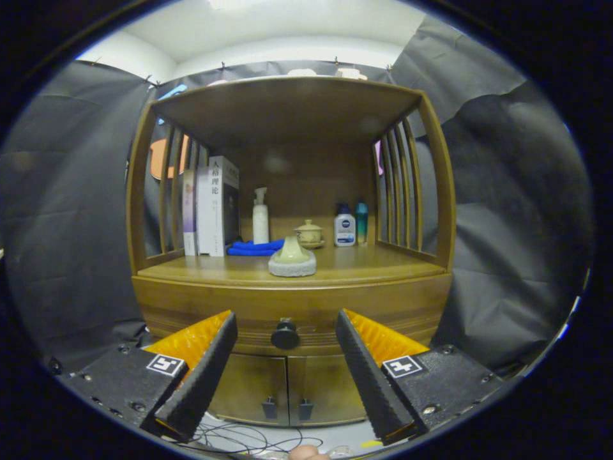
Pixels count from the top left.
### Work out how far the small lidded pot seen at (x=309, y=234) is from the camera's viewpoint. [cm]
53 centimeters.

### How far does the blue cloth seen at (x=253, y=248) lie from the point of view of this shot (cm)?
46 centimeters.

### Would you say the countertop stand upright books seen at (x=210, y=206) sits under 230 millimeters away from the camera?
No.

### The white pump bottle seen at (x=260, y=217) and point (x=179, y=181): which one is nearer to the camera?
Point (x=179, y=181).

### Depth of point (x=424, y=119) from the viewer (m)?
0.28 meters.

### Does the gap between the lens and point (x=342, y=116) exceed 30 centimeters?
Yes.

